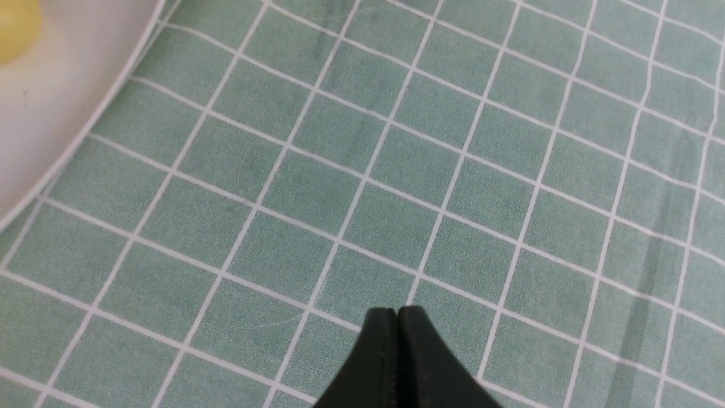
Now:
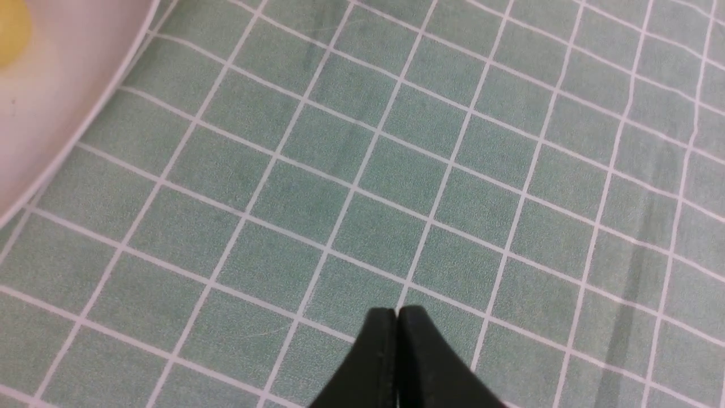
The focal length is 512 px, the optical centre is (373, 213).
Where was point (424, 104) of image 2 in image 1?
[436, 93]
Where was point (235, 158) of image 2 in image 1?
[246, 148]
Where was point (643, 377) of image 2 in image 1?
[658, 371]
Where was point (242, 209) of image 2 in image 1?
[253, 200]
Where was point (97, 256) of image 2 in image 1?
[108, 247]
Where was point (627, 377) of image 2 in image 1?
[642, 371]
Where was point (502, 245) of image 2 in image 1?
[515, 236]
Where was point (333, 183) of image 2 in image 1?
[344, 174]
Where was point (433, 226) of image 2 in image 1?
[445, 217]
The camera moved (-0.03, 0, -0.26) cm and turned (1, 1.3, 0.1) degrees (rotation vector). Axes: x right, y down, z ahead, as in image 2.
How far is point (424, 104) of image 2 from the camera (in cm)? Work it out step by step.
Same point in image 1: (436, 93)
Lens distortion: small
With the camera's turn undone = (436, 93) rotated by (-1, -1.3, -0.1) degrees = (424, 103)
Parallax in y = 103 - 104 = -1 px, too small to triangulate
Estimated depth: about 32.2 cm
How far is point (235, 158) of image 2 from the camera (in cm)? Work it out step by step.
Same point in image 1: (246, 148)
Lens distortion: small
With the camera's turn undone = (246, 148) rotated by (-1, -1.3, -0.1) degrees = (234, 157)
Parallax in x = 234 - 235 = -1 px, too small to triangulate
Estimated depth: about 29.2 cm
